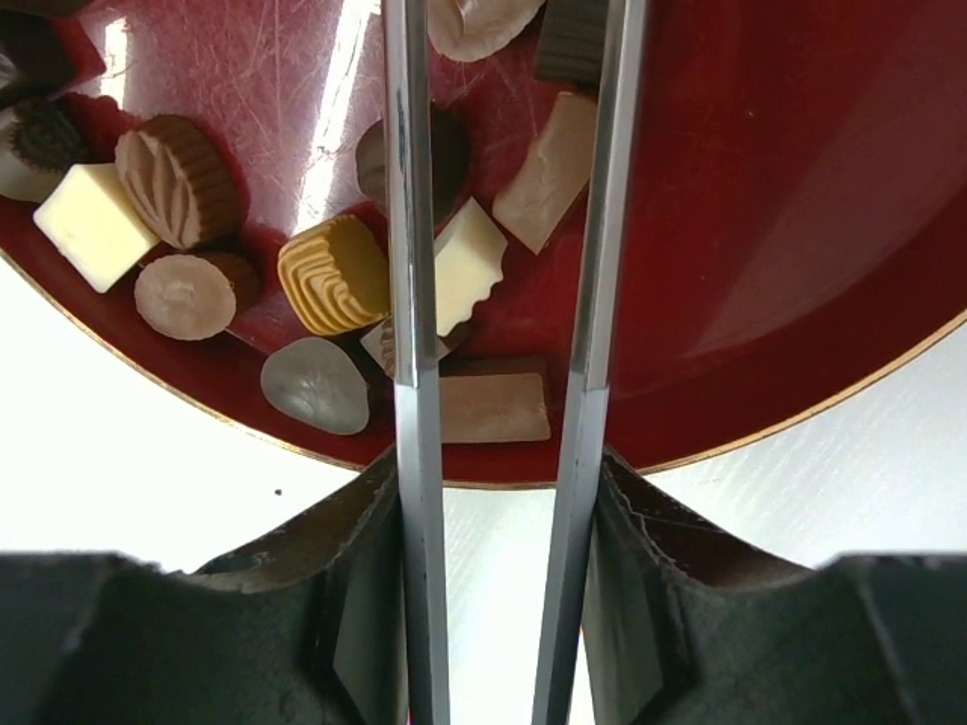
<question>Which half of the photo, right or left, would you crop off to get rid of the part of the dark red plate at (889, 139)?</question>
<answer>right</answer>
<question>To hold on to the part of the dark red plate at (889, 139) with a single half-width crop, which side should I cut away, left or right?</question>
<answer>left</answer>
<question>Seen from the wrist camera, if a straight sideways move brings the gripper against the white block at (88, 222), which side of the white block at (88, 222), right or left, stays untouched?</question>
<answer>left</answer>
